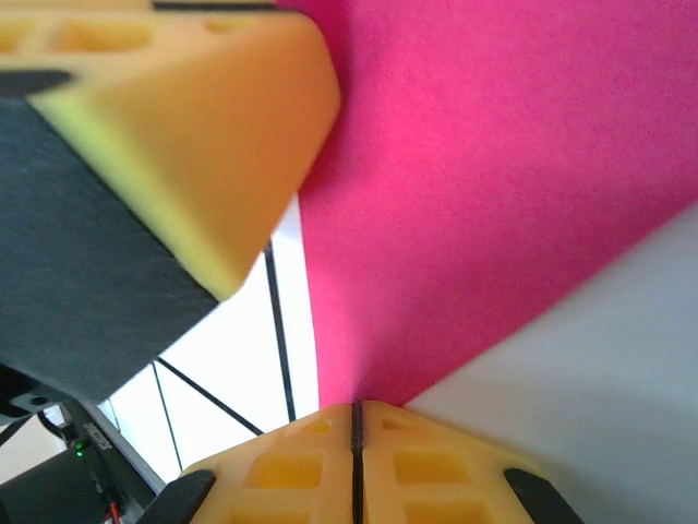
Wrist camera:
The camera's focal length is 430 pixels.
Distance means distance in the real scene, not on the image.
what is distance between point (340, 472) and point (445, 390)
Round it.
About 1 inch.

What distance separates point (445, 390) from the camera? Round it.
About 3 inches.

Tell me how far into the scene point (416, 239) sits, measured from the camera. Round it.
About 3 inches.

Would you say the paper seen at (491, 186) lies more than 1 inch from where the camera is?
Yes.

Could you estimate how far point (312, 228) is from the camera? Round it.
About 4 inches.

